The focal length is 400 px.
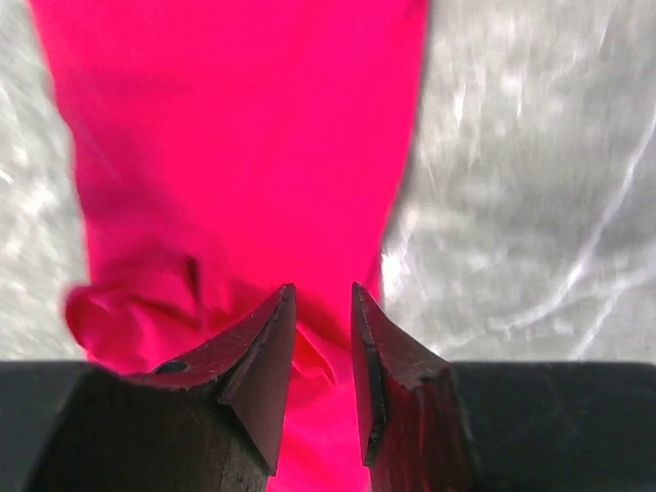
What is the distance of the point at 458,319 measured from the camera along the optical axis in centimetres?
20.9

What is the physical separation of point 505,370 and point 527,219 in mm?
169

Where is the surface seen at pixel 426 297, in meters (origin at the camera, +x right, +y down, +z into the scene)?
(0.048, 0.028, 0.212)

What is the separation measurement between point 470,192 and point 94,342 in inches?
9.68

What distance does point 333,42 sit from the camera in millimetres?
185

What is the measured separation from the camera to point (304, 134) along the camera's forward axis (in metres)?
0.202

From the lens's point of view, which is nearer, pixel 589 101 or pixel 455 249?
pixel 589 101

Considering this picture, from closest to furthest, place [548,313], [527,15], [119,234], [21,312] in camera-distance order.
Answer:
[527,15] < [548,313] < [119,234] < [21,312]

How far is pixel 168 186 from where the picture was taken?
0.238 m

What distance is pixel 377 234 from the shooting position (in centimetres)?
20.6

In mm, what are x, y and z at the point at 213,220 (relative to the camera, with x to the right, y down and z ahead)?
(-71, -13, 234)

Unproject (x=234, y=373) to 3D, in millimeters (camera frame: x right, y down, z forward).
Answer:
(-18, 23, 72)

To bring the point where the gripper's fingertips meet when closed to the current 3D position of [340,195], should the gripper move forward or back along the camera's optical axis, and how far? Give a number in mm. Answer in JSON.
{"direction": "forward", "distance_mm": 55}

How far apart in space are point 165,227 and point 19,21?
158 millimetres

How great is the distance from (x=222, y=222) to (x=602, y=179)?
0.624 ft

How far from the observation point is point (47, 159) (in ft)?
0.903

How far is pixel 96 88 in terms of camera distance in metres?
0.237

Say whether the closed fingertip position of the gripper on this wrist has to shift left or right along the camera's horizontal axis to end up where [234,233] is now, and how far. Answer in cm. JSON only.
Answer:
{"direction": "left", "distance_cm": 5.4}

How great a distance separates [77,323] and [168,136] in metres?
0.136

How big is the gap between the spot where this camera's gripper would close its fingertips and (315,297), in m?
0.078

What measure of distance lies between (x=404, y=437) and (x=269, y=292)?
0.621ft

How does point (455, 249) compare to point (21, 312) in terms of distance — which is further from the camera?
point (21, 312)

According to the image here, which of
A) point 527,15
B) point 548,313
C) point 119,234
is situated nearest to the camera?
point 527,15

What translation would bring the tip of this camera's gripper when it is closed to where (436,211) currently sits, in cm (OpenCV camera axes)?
(5.4, -3.4, 4.8)

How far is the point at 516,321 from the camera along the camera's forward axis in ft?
0.654

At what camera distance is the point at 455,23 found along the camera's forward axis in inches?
6.74

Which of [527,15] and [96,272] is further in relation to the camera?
[96,272]
